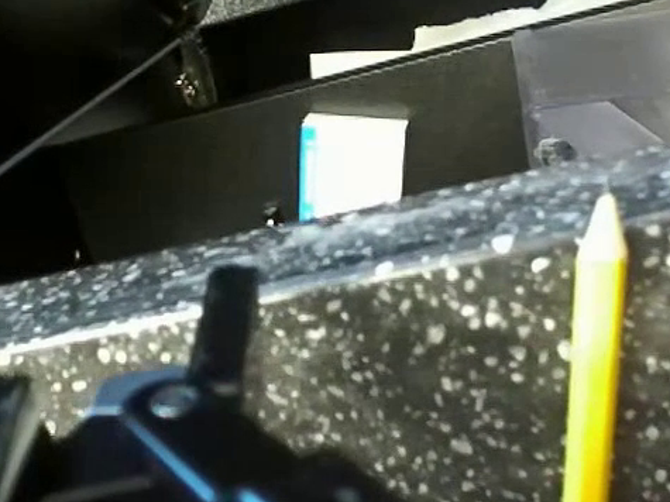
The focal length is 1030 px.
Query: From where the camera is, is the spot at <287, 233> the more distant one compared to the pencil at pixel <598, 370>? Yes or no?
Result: yes
